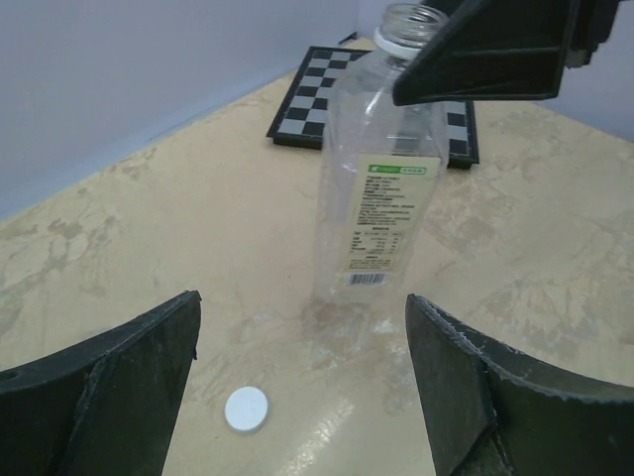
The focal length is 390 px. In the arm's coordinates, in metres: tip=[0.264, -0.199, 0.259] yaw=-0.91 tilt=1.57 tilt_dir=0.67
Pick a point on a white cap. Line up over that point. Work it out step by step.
White cap: at (248, 404)
Spot straight below the gripper: (321, 457)
Offset right in the image ≈ -0.066 m
Offset up in the image ≈ 0.042 m
Image right, in the arm's axes = (cos(yaw), sin(yaw)) = (cos(-0.91), sin(-0.91)) = (0.614, -0.790)
Image up, in the arm's axes = (-sin(yaw), cos(yaw)) = (0.790, 0.614)
Move = offset right × image right + offset up × image up = -0.066 × (0.614, -0.790) + 0.042 × (0.790, 0.614) = (-0.007, 0.078) m
Goal = tip + move = (0.264, -0.199) + (-0.007, 0.078) = (0.257, -0.121) m
Length of the move = √((-0.007)² + 0.078²) = 0.078 m
Already lined up (within 0.02 m)? 0.078 ≥ 0.02, so no
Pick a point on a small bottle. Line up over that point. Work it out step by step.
Small bottle: at (386, 151)
Spot straight below the gripper: (321, 457)
Offset right in the image ≈ 0.045 m
Offset up in the image ≈ 0.107 m
Image right, in the arm's axes = (cos(yaw), sin(yaw)) = (cos(-0.91), sin(-0.91)) = (0.614, -0.790)
Image up, in the arm's axes = (-sin(yaw), cos(yaw)) = (0.790, 0.614)
Move = offset right × image right + offset up × image up = 0.045 × (0.614, -0.790) + 0.107 × (0.790, 0.614) = (0.112, 0.030) m
Goal = tip + move = (0.264, -0.199) + (0.112, 0.030) = (0.376, -0.169) m
Length of the move = √(0.112² + 0.030²) = 0.116 m
Already lined up (within 0.02 m)? 0.116 ≥ 0.02, so no
